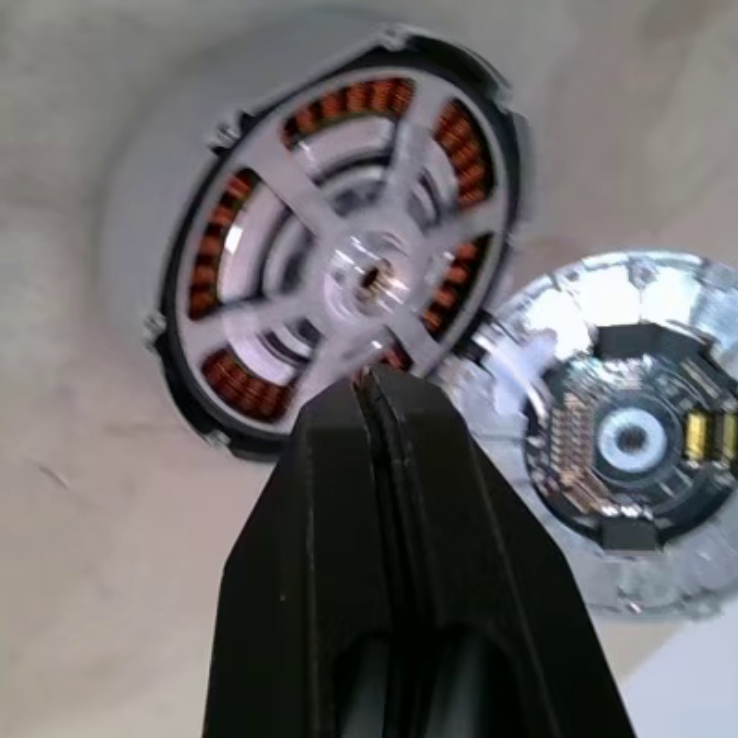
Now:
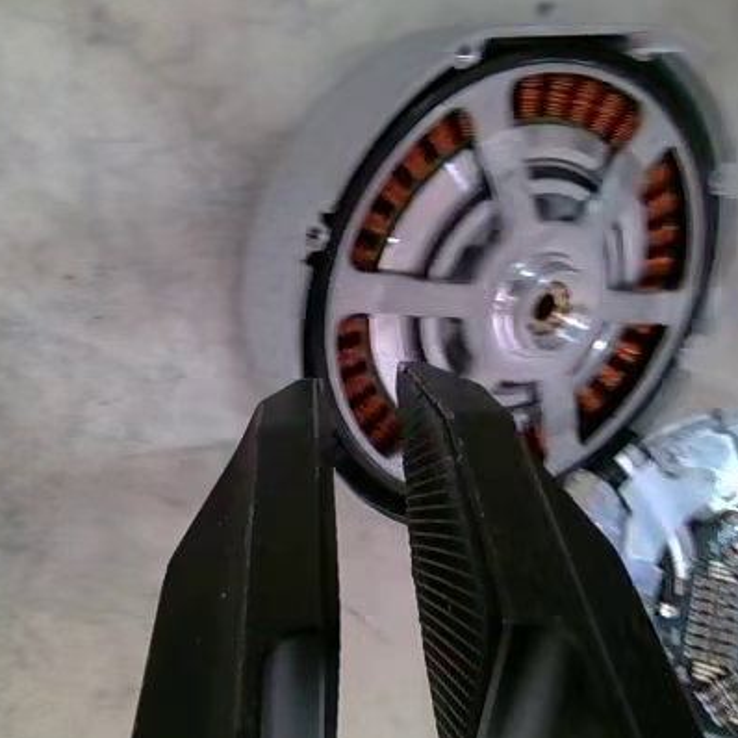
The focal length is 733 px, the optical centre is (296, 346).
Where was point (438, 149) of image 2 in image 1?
moved
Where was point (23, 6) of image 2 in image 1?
out of view
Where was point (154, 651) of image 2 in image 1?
on the gripper
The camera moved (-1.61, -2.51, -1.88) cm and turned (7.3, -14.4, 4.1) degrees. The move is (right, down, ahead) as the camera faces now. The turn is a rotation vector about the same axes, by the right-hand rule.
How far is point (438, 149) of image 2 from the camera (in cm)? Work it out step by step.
In image 1: it moved, so can't triangulate
Estimated depth ≈ 12.8 cm
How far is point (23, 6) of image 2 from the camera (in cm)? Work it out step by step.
In image 1: out of view, so can't triangulate
Estimated depth ≈ 12.8 cm
